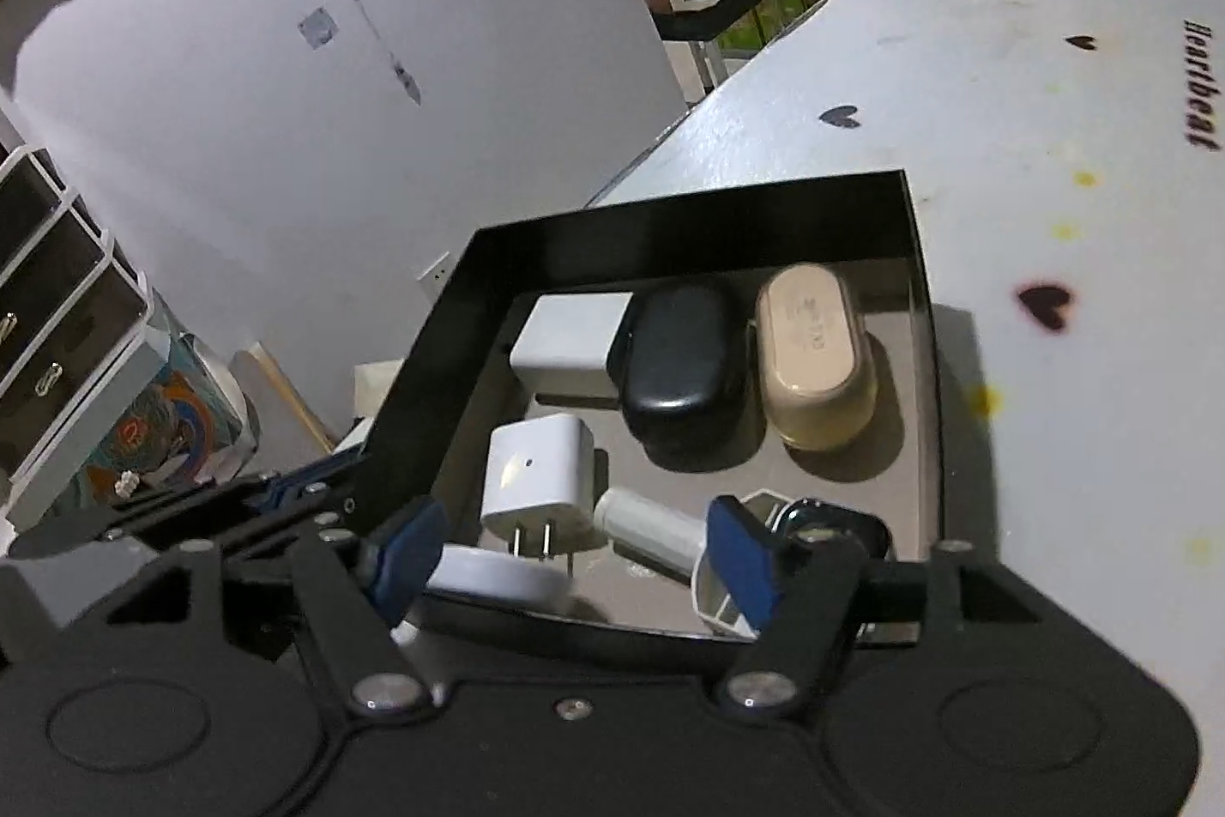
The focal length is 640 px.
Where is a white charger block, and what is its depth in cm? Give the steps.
Location: (568, 336)
Edge pixels: (567, 396), (572, 293)
Size in the image = sqrt((572 - 567)^2 + (396 - 293)^2) = 103 px
Physical size ≈ 4.8 cm
Distance = focal length * physical size / size in the image = 640 * 4.8 / 103 = 29.8 cm
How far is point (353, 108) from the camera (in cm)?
97.3
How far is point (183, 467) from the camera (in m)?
0.681
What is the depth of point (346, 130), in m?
0.981
